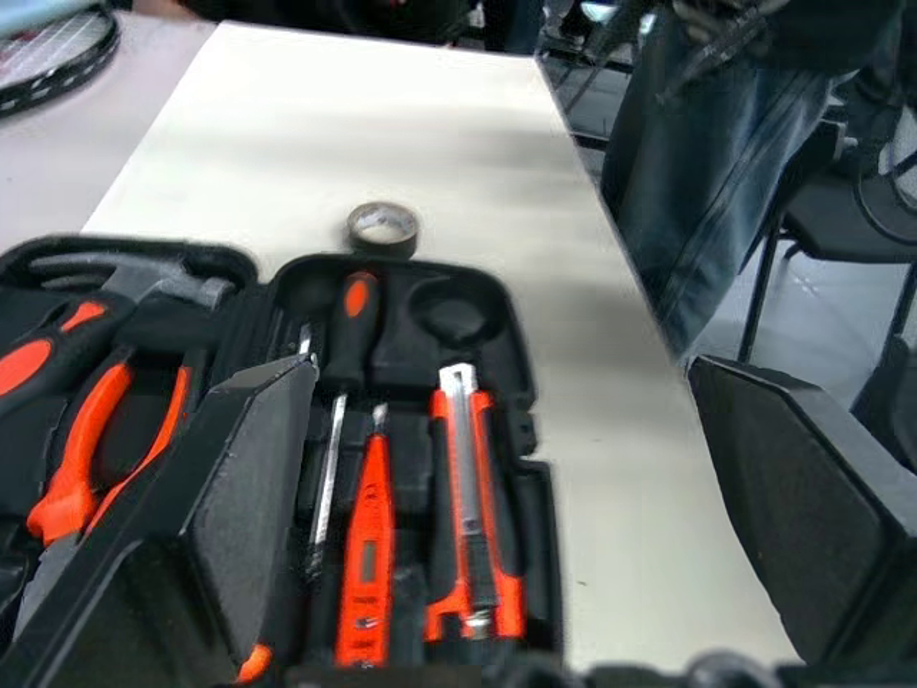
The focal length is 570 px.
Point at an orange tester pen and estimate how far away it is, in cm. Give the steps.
Location: (370, 545)
Opposite edges: (347, 547), (394, 550)
Span in pixels = √((394 − 347)² + (550 − 547)²) = 47 px
Actual span ≈ 1.8 cm
Distance from the camera = focal length × actual span ÷ span in pixels = 570 × 1.8 ÷ 47 = 21.8 cm
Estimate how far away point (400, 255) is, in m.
0.383
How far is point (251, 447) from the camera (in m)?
0.072
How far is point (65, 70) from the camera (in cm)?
47.9
